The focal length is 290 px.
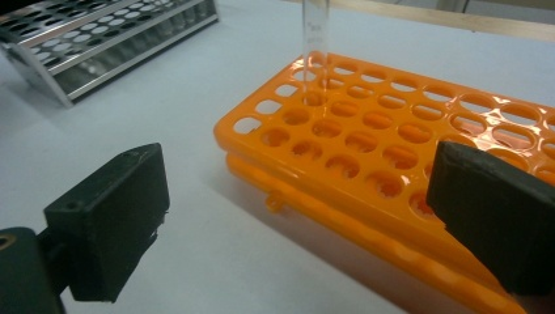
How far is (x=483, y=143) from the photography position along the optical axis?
0.153 meters

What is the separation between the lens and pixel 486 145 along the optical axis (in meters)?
0.151

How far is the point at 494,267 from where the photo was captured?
2.76 inches

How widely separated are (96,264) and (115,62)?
13.08 inches

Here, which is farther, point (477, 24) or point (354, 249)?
point (477, 24)

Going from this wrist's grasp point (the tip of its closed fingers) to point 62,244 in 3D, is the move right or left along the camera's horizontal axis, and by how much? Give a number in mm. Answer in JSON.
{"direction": "left", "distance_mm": 54}

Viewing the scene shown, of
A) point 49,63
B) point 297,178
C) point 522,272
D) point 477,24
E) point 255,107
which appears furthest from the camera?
point 477,24

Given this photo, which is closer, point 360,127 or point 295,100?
point 360,127

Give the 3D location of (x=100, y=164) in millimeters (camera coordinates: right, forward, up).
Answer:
(-151, 241, -6)

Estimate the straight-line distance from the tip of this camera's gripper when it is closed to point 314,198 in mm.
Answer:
54

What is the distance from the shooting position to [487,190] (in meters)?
0.070

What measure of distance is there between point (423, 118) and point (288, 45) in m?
0.228

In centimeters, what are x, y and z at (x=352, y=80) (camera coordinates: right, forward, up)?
(5.4, 20.4, 5.5)

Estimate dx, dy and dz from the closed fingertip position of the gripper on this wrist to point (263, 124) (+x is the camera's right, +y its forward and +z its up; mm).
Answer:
(-17, 67, 27)

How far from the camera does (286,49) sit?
13.72 inches

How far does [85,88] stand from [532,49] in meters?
0.477

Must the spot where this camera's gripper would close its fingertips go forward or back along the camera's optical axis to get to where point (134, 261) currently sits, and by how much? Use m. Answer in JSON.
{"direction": "back", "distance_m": 0.040}

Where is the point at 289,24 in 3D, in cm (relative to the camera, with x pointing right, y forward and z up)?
(1.8, 39.6, 18.5)

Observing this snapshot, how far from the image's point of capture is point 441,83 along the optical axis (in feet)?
0.632

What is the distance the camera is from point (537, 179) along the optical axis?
2.55 inches

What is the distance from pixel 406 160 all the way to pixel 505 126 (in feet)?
0.214

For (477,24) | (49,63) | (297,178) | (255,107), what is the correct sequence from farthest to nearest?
(477,24) > (49,63) > (255,107) > (297,178)

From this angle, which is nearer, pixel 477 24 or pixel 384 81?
pixel 384 81

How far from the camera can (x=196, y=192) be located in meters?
0.210

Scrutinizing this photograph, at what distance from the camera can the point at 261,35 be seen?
0.379 metres

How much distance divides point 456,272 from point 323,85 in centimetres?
13.1

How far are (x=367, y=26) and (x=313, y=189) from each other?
0.305 metres
